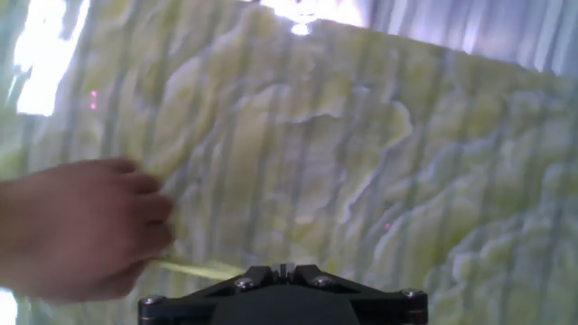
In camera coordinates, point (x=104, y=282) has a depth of 244 mm.
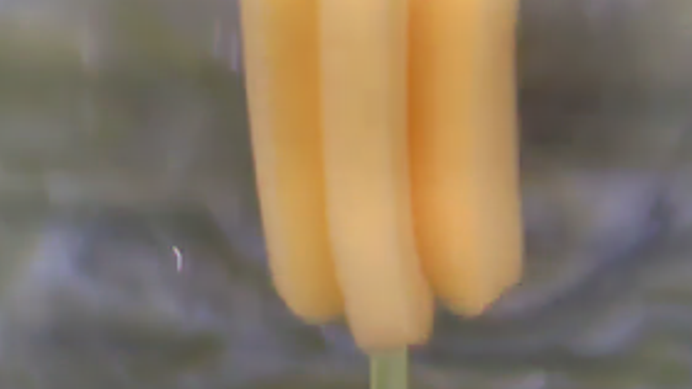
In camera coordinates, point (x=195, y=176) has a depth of 244 mm.
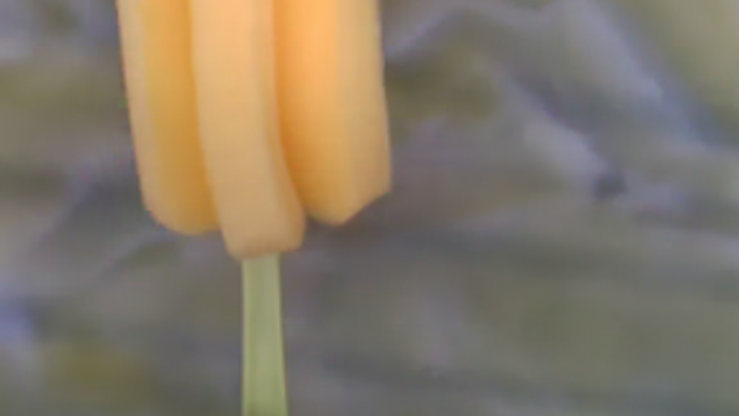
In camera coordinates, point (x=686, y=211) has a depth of 262 mm.
